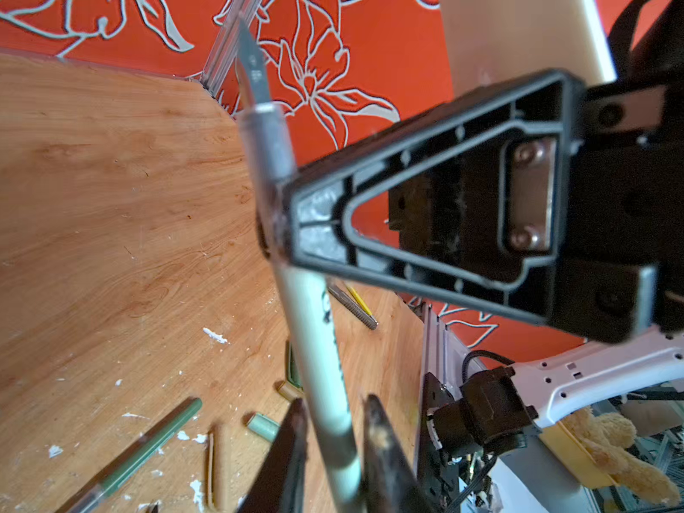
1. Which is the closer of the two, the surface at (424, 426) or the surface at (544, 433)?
The surface at (424, 426).
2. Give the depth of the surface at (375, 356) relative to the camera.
475 mm.
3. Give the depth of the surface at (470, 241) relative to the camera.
89 mm.
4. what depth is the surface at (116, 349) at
241 mm.
